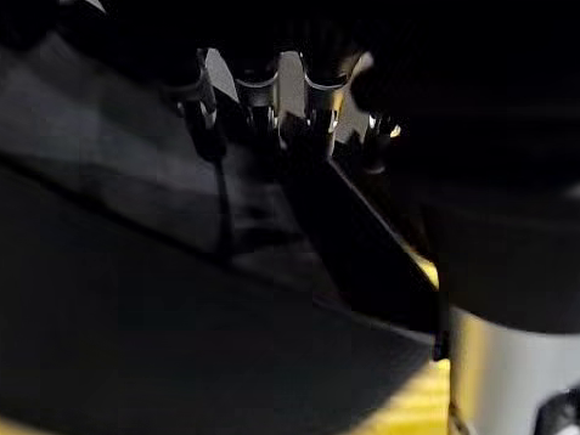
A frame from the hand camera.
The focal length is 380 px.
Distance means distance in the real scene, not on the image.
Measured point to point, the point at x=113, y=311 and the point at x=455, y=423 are 112 mm apart.
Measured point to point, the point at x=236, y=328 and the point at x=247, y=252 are 52 mm apart.
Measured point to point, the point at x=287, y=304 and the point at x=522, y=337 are 64 mm apart.
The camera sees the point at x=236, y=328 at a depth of 126 mm.
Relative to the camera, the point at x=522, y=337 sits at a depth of 64 mm.
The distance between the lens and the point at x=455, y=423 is 91 mm.
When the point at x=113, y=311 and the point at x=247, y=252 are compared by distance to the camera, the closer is the point at x=113, y=311.
